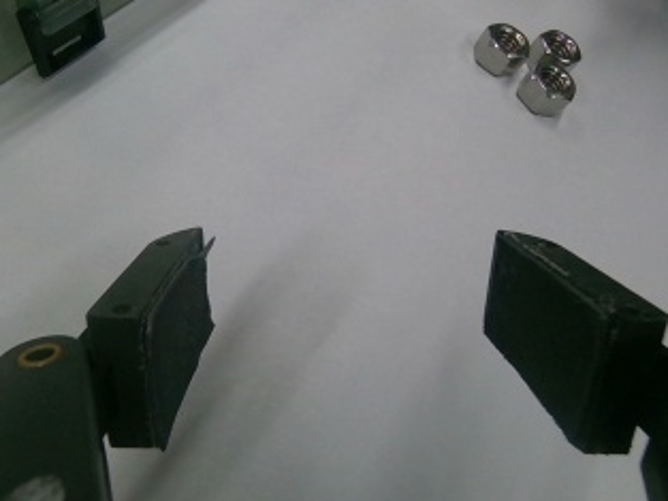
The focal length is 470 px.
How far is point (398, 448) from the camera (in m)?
0.13
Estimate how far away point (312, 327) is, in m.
0.14
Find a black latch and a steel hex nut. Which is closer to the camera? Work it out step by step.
Black latch: at (60, 24), depth ≈ 13.8 cm
Steel hex nut: at (500, 47), depth ≈ 20.3 cm
Compare the depths: 13.8 < 20.3
Answer: black latch
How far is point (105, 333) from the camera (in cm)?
6.8
